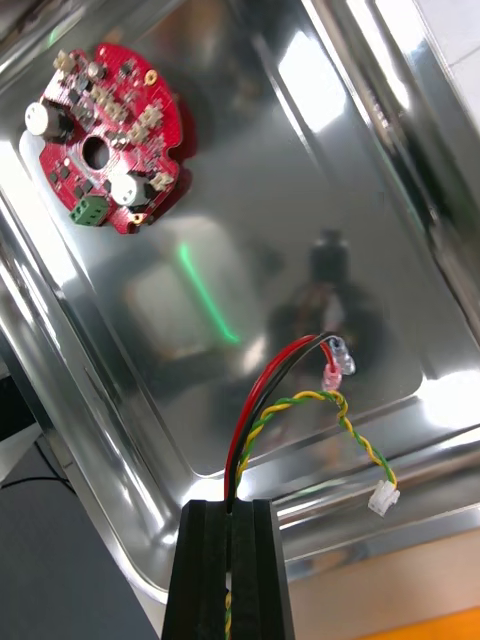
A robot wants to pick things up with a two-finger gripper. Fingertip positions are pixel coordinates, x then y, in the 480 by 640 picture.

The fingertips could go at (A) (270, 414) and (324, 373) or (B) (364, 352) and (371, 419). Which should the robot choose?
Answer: A

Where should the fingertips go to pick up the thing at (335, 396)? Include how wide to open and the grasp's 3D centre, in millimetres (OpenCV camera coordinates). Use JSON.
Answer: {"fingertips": [[292, 429], [313, 362]], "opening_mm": 40, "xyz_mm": [38, 41, 211]}

